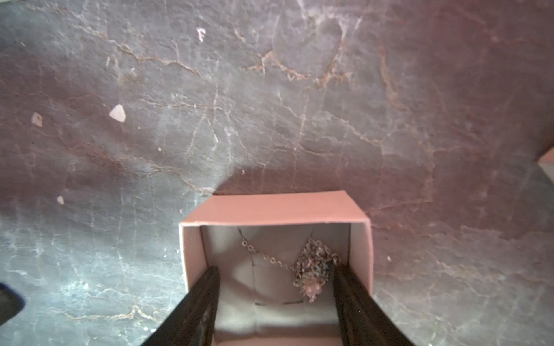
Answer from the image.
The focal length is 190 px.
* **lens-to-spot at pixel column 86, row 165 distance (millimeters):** 110
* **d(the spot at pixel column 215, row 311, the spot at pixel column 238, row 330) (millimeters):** 20
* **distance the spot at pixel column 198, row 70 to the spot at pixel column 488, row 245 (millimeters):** 173
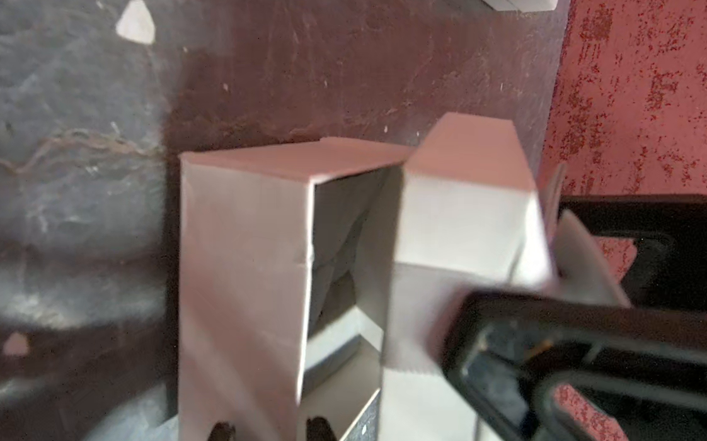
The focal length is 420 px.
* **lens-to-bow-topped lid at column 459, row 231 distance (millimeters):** 68
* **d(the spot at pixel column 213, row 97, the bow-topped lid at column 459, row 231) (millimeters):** 67
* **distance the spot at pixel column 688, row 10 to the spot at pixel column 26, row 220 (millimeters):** 704
